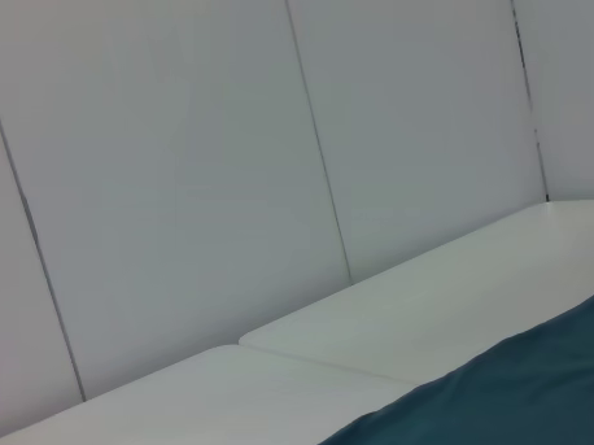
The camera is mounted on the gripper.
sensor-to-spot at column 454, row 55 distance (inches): 49.4
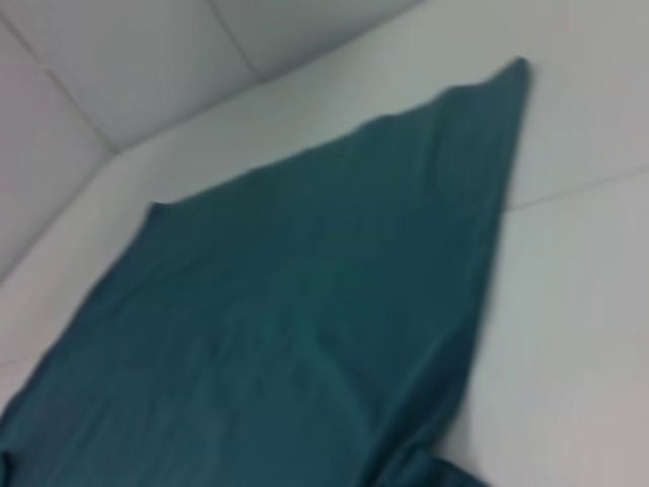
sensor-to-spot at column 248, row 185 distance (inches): 29.7
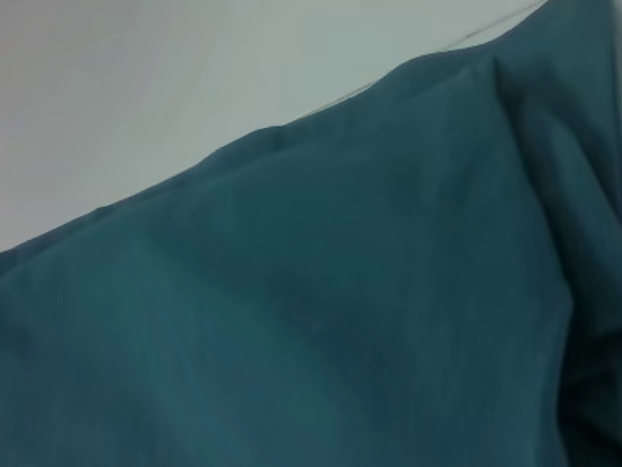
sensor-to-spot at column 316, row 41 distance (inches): 18.2
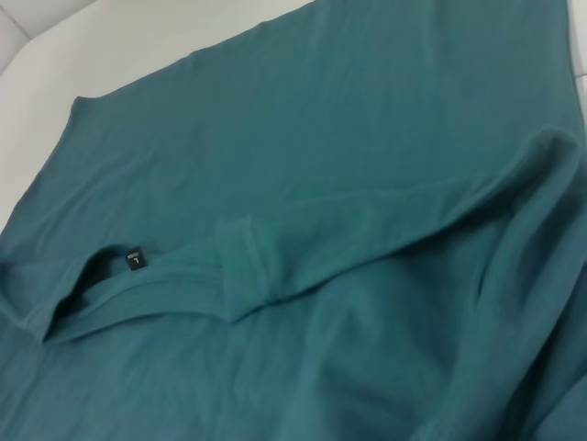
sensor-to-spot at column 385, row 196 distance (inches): 12.4
